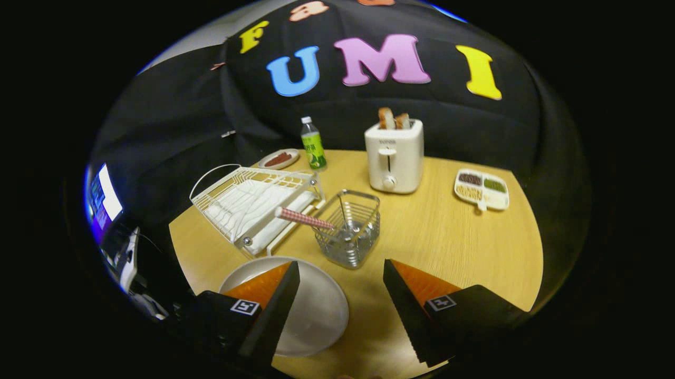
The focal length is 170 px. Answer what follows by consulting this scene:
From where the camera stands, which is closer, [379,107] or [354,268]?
[354,268]

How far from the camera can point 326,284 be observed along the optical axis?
8.58 inches

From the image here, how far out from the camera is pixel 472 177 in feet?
1.263

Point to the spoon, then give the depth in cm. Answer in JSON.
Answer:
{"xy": [304, 218], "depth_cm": 20.0}

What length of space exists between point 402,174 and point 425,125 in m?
0.375

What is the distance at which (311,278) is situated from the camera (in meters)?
0.228

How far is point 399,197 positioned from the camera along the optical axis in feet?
1.307

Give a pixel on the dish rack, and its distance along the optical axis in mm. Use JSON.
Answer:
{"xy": [253, 208], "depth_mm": 433}

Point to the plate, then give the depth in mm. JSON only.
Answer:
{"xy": [316, 311], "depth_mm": 188}

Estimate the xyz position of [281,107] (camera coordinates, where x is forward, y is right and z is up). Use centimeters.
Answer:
(72.9, -30.7, 51.9)

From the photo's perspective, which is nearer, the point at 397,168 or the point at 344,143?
the point at 397,168

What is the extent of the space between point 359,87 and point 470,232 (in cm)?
66.8

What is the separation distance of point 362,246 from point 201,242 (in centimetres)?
43.9

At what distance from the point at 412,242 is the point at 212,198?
0.651m

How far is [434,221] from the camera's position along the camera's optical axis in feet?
1.012

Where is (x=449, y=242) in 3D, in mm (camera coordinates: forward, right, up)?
(257, 191, -94)

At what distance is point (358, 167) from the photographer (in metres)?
0.568

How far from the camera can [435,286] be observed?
8.7 cm

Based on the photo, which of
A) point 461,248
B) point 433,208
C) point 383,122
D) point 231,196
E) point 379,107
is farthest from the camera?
point 379,107

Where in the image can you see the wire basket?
[349,229]

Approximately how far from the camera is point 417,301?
73mm
